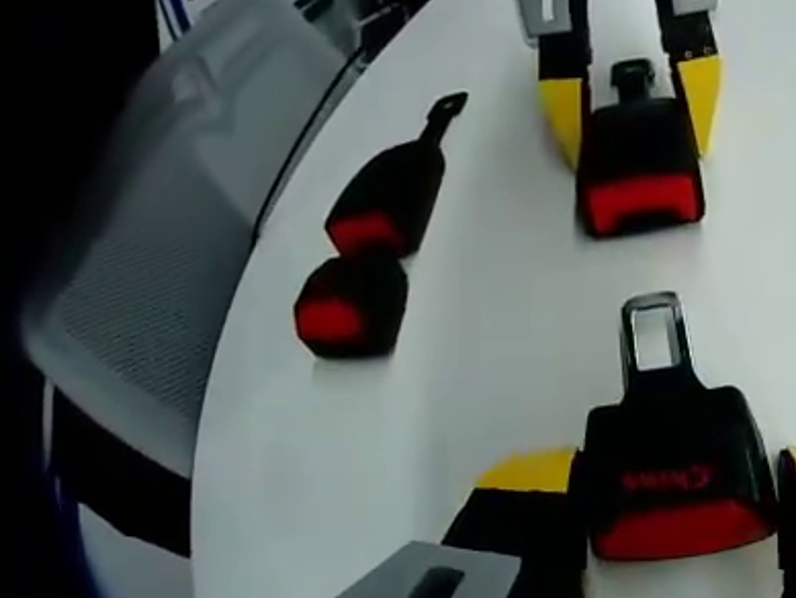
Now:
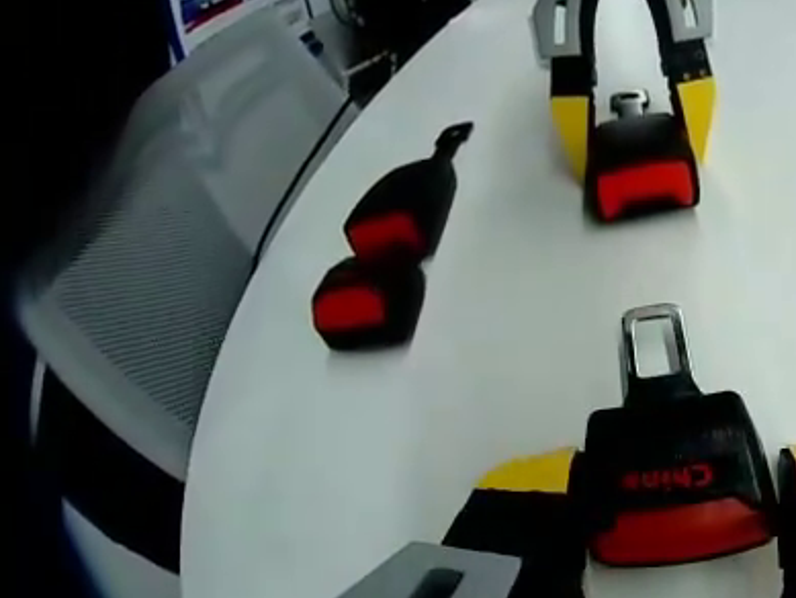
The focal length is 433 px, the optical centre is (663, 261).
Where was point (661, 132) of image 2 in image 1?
[661, 117]
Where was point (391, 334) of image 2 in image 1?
[372, 347]
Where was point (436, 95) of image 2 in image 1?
[432, 62]
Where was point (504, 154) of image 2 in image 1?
[497, 130]
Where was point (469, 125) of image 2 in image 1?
[463, 96]
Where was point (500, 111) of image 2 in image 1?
[495, 80]
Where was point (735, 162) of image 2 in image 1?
[742, 152]
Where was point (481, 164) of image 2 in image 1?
[472, 144]
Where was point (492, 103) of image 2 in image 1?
[487, 70]
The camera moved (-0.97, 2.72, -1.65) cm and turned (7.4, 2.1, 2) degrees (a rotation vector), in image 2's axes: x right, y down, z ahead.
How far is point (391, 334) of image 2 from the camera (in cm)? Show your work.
Match in image 1: (372, 347)
Lens distortion: too large to triangulate
Depth ≈ 15.6 cm
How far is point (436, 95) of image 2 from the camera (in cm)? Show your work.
Match in image 1: (432, 62)
Lens distortion: too large to triangulate
Depth ≈ 38.3 cm
